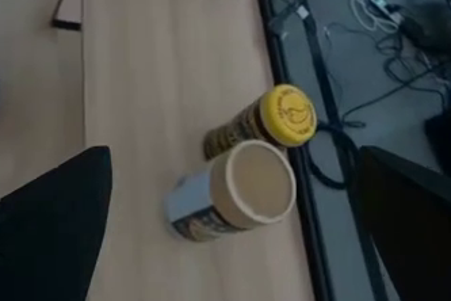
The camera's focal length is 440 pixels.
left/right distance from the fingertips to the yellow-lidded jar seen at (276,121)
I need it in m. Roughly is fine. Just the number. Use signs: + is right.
+0.05
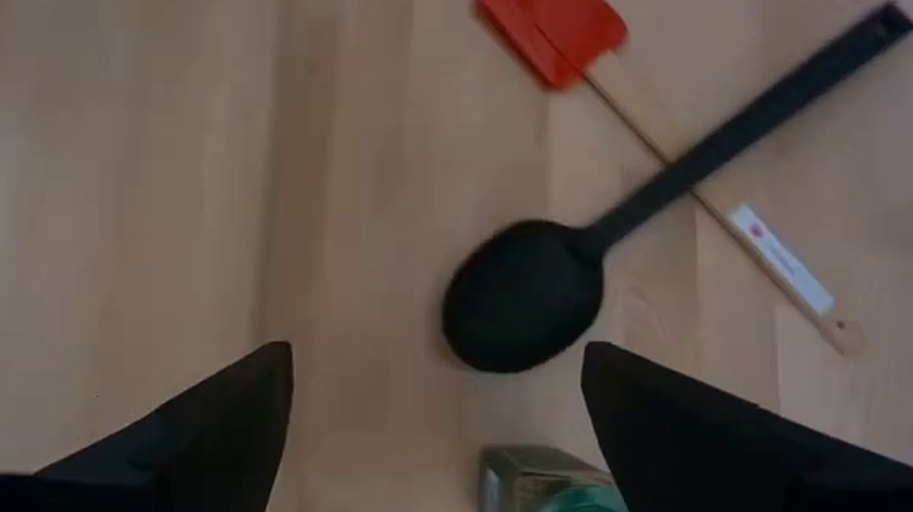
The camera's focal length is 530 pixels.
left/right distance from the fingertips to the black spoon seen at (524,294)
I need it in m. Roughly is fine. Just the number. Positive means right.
+0.06
